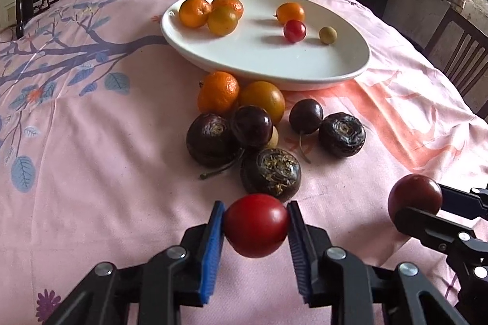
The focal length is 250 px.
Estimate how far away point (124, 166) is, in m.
0.158
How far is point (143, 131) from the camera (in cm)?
18.0
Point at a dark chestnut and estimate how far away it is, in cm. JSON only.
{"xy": [341, 132], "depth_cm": 18.5}
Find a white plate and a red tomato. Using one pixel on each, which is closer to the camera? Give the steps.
White plate: at (255, 51), depth ≈ 26.4 cm
Red tomato: at (255, 223), depth ≈ 10.3 cm
Comparison: 10.3 < 26.4
Closer to the camera: red tomato
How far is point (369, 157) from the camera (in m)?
0.199
